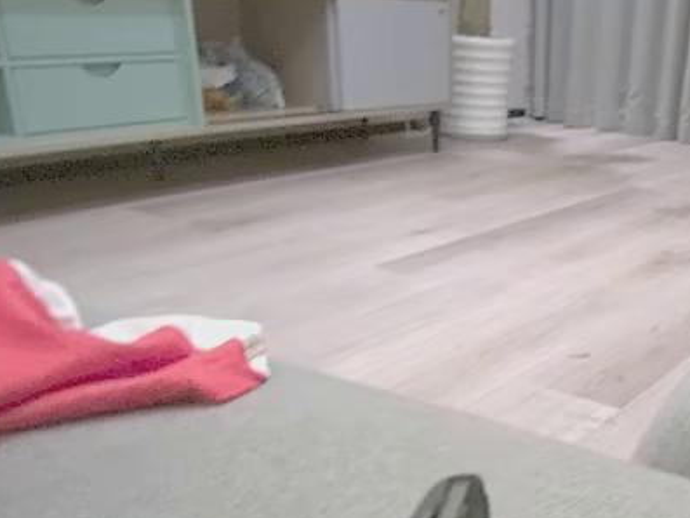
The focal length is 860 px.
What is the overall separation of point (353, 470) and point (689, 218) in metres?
2.181

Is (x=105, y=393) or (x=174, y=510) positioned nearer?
(x=174, y=510)

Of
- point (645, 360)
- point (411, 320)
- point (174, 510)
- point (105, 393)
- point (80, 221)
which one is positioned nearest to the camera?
point (174, 510)

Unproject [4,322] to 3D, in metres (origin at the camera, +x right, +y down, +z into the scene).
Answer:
(-0.123, 0.027, 0.383)

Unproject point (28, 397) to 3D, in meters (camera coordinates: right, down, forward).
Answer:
(-0.108, 0.051, 0.353)

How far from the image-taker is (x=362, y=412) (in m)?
0.369

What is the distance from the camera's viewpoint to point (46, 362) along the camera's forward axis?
0.360 m

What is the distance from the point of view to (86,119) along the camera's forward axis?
89.90 inches

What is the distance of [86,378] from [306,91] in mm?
2556

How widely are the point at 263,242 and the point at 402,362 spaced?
2.507 feet

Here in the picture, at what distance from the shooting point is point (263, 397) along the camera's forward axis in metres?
0.383

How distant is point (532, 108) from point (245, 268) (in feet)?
8.337

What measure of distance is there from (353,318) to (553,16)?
2.777 m

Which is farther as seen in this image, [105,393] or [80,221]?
[80,221]

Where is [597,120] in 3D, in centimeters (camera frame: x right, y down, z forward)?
(108.7, -63.7, 387.8)

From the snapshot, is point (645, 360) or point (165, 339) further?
point (645, 360)

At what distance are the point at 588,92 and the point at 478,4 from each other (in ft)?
2.386

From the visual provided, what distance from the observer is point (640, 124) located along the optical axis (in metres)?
3.746

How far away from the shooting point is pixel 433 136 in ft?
10.601

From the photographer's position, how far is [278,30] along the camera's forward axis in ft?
9.462

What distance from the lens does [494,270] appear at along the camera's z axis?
6.028ft

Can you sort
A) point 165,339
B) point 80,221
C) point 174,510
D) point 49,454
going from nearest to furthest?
point 174,510, point 49,454, point 165,339, point 80,221

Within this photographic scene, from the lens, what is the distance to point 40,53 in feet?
7.188
